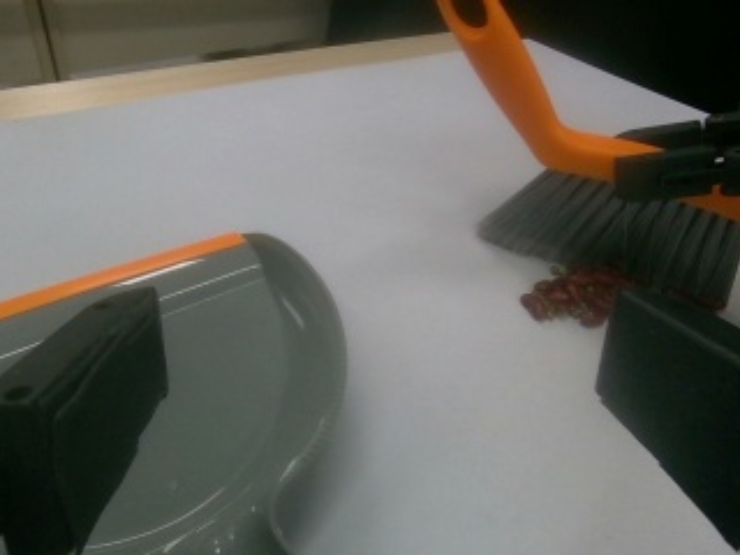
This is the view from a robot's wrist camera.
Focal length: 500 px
Q1. Calculate the distance from the pan at [223, 348] to the spot at pixel [526, 132]. Roughly is fine.
A1. ~7 in

Q2. Calculate the distance from the spot at pixel [514, 102] to the spot at pixel [459, 350]. Roughly is fine.
A2. ~5 in

Q3. What distance is the spot at pixel [526, 132] from the camera at? Roughly is fine.
A3. ~10 in

Q4. How far away from the viewer does the pan at [223, 348] sit? Roughly is fine.
A4. ~8 in

